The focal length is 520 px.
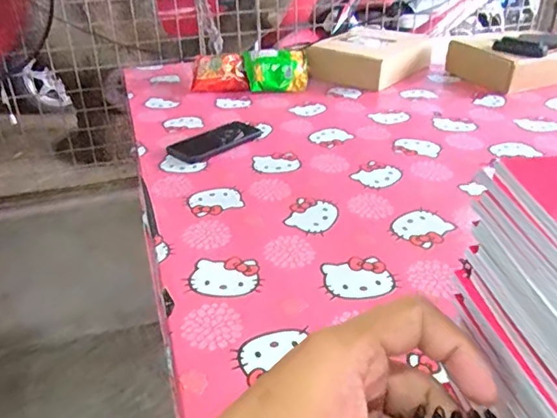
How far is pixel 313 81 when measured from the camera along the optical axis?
120.6 centimetres

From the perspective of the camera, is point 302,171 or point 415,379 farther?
point 302,171

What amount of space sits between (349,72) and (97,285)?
1045 millimetres

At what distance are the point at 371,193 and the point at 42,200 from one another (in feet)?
3.58

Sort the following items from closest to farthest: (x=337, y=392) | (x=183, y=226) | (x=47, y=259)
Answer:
(x=337, y=392), (x=183, y=226), (x=47, y=259)

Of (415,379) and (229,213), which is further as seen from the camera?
(229,213)

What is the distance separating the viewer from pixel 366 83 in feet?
3.88

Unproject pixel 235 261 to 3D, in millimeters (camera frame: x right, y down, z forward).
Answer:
(-52, 64, 632)

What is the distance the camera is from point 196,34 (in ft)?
4.81

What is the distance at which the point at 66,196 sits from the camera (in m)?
1.51

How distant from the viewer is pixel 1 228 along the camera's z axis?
1.50 metres

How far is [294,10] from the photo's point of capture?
4.999 feet

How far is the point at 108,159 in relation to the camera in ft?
5.11

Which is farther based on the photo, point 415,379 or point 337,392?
point 415,379

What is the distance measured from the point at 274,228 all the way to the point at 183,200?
0.519ft

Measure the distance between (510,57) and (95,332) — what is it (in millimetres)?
1445

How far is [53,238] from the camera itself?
5.128ft

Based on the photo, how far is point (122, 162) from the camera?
5.121 feet

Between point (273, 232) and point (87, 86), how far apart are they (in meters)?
0.97

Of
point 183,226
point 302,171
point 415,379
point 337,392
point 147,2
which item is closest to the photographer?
point 337,392

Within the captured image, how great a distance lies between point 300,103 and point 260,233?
51.3 centimetres

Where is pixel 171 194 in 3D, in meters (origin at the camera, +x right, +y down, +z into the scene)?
(-0.161, -0.022, 0.784)

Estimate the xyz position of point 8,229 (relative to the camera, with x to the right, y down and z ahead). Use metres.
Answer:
(-0.778, 0.059, 1.504)
